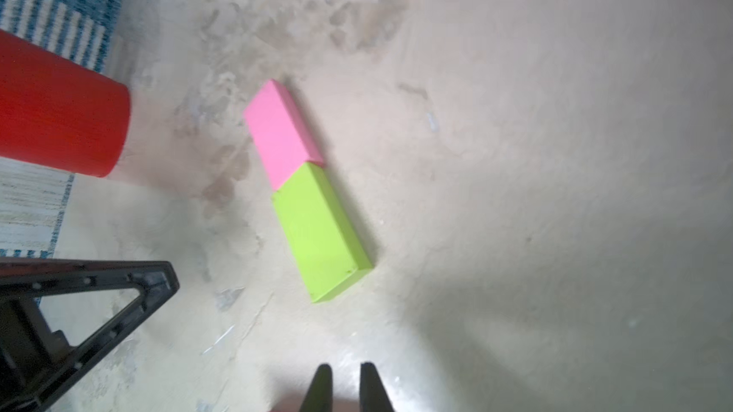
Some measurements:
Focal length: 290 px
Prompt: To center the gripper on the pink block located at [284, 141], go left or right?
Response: left

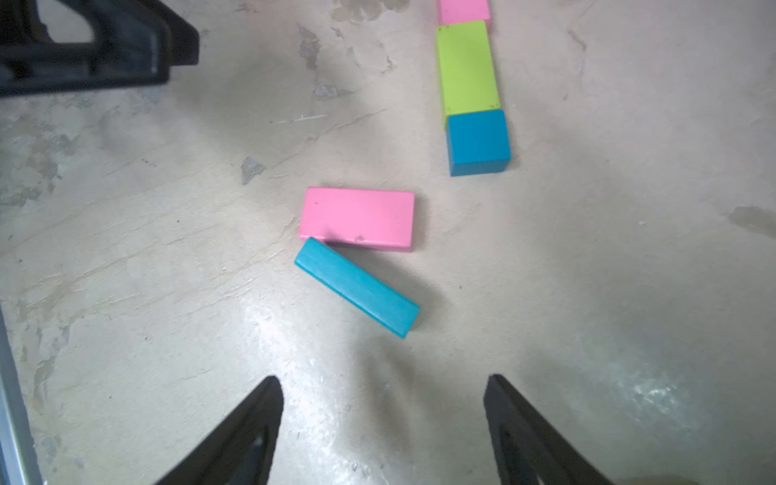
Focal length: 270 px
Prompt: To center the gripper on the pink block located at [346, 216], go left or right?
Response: left

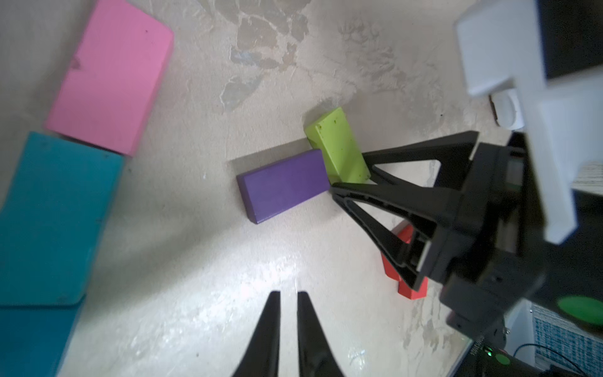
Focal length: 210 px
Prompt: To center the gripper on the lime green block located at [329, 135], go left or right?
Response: right

